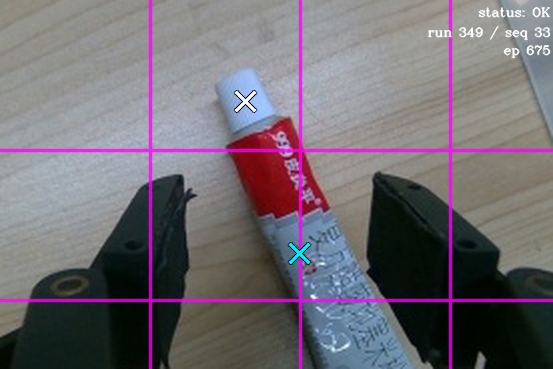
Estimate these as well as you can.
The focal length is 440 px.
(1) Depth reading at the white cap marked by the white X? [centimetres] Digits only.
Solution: 12.9
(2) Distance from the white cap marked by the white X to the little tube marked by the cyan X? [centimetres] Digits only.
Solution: 4.7
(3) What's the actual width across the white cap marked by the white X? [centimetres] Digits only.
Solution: 1.4
